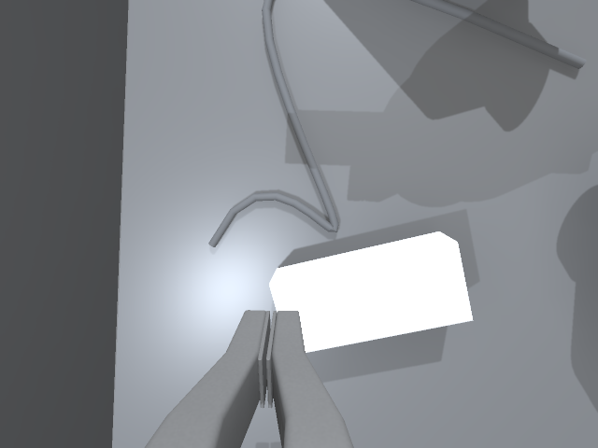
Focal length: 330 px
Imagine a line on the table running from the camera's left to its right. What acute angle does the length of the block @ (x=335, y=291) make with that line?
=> 15°.
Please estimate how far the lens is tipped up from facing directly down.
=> 11°.
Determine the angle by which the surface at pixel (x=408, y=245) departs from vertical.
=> 0°.
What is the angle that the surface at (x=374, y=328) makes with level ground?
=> 0°.
